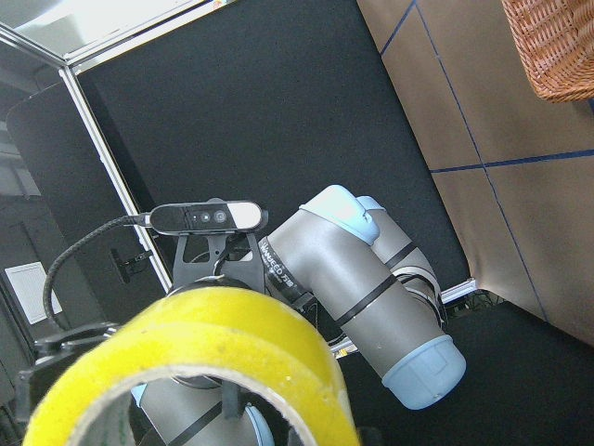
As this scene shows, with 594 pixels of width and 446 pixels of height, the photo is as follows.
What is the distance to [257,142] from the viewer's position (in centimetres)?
140.9

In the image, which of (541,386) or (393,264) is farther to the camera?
(541,386)

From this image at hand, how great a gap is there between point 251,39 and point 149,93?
37.4cm

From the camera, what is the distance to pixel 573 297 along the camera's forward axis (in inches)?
33.44

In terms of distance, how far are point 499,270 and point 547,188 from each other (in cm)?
46.0

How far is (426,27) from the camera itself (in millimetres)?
951

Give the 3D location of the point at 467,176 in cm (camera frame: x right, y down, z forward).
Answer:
(43.3, -11.7, 110.0)

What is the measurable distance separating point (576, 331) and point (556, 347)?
54 mm

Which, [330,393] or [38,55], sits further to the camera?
[38,55]

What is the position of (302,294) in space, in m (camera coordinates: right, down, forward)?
(0.004, 0.073, 0.430)

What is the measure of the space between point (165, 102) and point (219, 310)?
55.70 inches

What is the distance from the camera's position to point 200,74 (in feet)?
4.544

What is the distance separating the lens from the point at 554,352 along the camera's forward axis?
0.889 metres

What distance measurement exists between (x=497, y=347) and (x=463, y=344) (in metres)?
0.089

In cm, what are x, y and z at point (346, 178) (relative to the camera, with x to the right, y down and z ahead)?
(16.0, -14.1, 141.5)

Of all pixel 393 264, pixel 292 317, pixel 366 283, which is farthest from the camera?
pixel 393 264

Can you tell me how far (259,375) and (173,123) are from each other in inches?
55.68

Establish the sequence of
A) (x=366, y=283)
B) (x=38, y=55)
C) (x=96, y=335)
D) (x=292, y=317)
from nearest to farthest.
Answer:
(x=292, y=317), (x=96, y=335), (x=366, y=283), (x=38, y=55)

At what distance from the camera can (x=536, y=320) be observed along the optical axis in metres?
1.031

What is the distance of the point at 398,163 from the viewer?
1.402 metres

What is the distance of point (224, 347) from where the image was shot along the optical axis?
0.098m

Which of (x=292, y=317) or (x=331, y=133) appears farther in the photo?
(x=331, y=133)

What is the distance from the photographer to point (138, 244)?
136.6 cm
